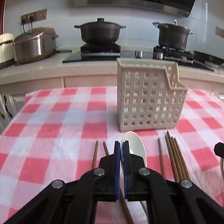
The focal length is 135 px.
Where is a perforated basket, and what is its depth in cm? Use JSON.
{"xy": [148, 95], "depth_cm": 25.6}
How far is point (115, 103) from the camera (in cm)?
41.3
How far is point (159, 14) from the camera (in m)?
0.861
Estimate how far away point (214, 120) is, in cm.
35.3
